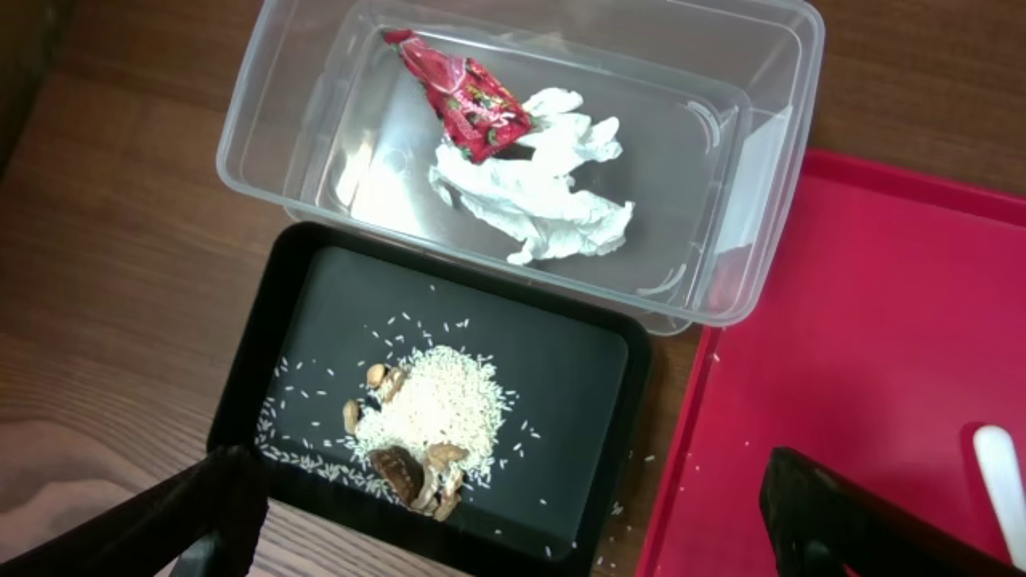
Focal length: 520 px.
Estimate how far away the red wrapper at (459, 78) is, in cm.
38.0
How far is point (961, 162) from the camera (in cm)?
36.2
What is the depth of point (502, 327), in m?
0.378
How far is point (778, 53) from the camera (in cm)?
30.8
